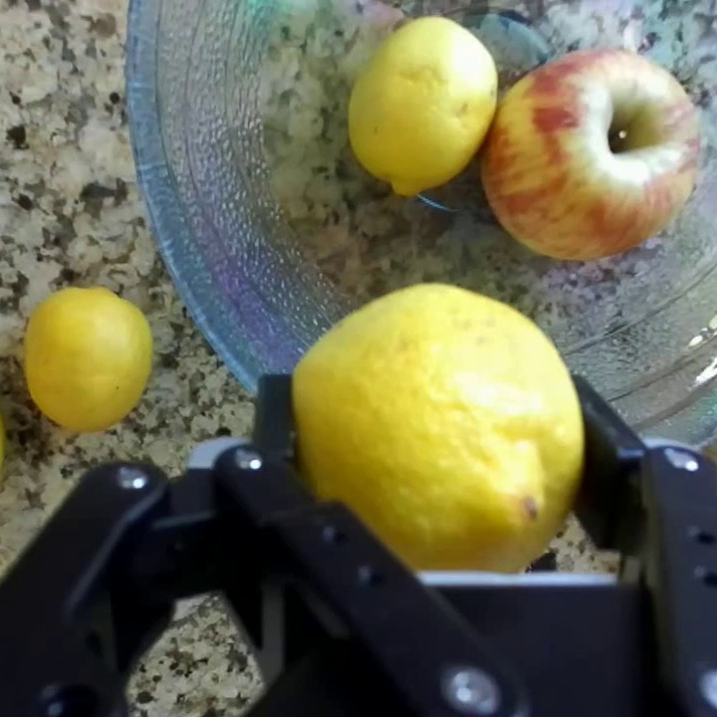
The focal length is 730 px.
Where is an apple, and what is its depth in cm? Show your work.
Pixel: (589, 152)
Endpoints: (539, 68), (643, 240)
Apparent size = sqrt((643 - 539)^2 + (240 - 68)^2) = 201 px
Physical size ≈ 7.9 cm
Depth = focal length * physical size / apparent size = 730 * 7.9 / 201 = 28.7 cm
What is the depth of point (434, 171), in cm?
29.2
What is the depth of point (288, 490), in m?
0.115
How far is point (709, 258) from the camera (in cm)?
35.3
